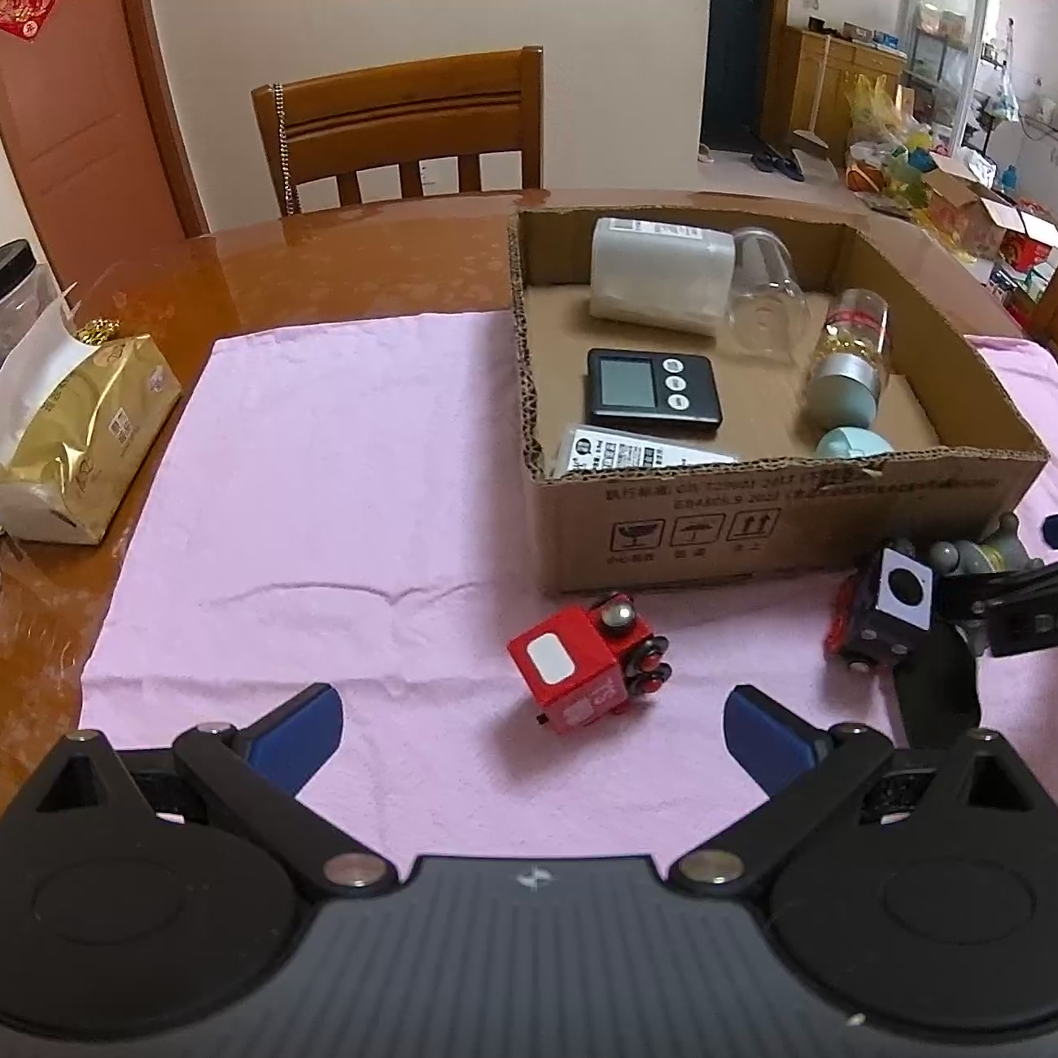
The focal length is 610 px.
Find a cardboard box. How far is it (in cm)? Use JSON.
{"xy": [777, 512], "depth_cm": 21.9}
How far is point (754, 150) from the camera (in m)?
2.851
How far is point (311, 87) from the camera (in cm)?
57.2
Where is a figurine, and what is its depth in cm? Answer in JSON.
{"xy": [583, 662], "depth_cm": 18.9}
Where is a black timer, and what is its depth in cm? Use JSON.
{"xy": [632, 391], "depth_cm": 29.4}
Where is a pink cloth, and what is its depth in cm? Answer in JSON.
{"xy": [334, 526], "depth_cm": 28.3}
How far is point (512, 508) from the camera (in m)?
0.287
